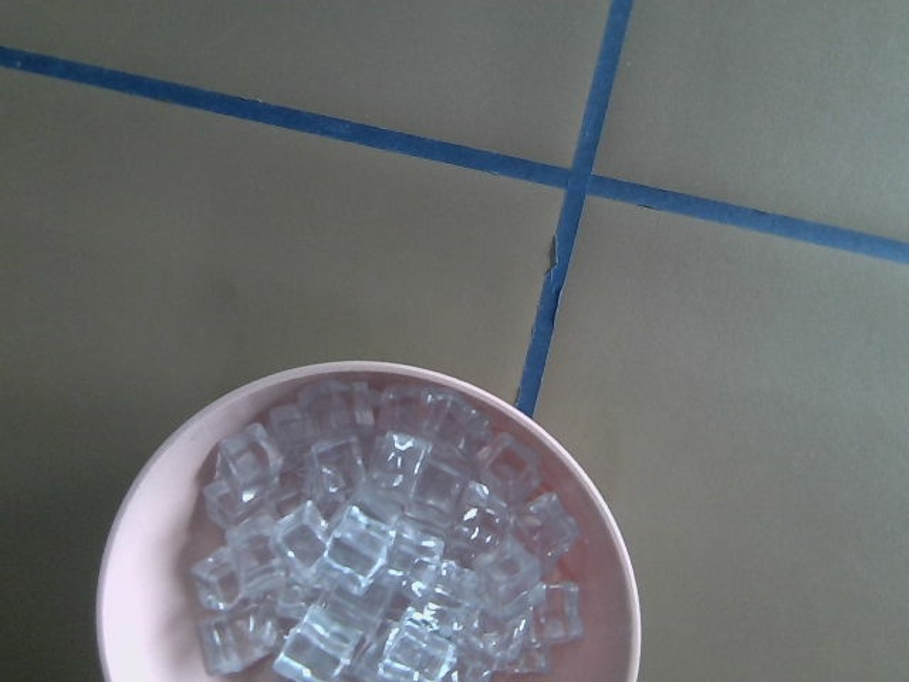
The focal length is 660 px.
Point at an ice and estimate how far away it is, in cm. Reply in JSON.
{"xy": [509, 465], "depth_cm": 27.8}
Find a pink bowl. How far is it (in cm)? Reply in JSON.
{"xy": [162, 532], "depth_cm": 27.4}
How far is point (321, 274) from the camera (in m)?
0.33
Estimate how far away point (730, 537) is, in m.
0.33
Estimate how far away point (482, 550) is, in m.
0.28
